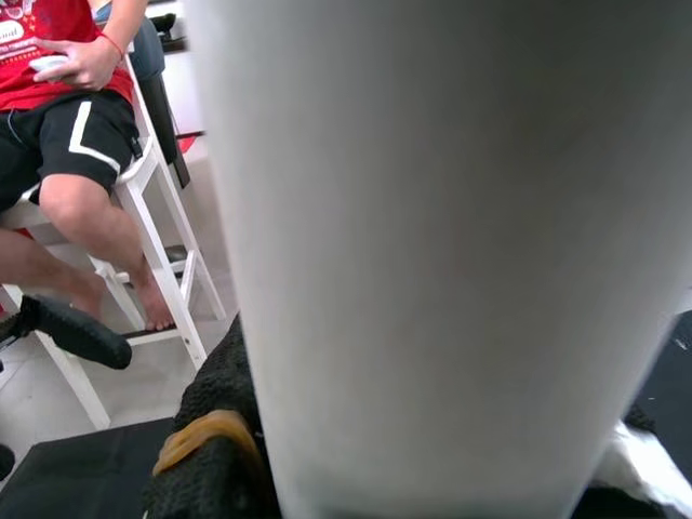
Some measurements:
I want to know how far pixel (317,360) is from the camera. [inches]
Answer:
2.4 inches
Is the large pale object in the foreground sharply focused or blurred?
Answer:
Blurred
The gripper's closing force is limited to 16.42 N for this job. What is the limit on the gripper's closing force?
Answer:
16.42 N
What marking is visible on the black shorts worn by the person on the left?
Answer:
The shorts have a white stripe on them.
what is distance of the white chair @ (163,270) to the camera
[inches]
Answer:
39.8 inches
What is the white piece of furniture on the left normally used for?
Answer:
Sitting on
